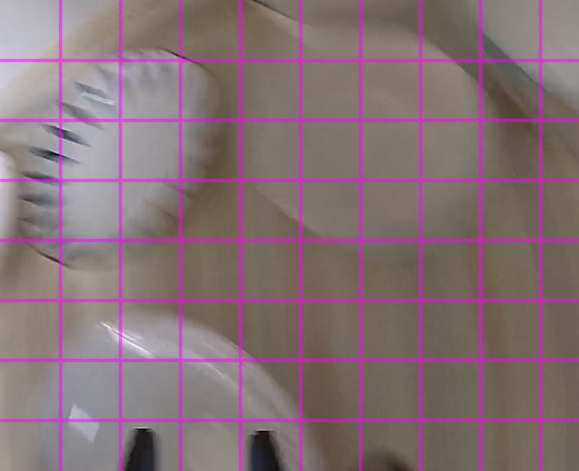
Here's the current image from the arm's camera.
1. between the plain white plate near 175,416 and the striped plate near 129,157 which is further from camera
the striped plate
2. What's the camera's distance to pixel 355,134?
25.2 cm
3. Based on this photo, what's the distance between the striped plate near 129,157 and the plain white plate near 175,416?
20.1 cm
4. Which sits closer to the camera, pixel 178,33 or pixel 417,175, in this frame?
pixel 417,175
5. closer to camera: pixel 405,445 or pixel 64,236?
pixel 405,445
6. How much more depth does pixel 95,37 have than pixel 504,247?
12.9 cm
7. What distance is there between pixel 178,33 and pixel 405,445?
35.5 cm
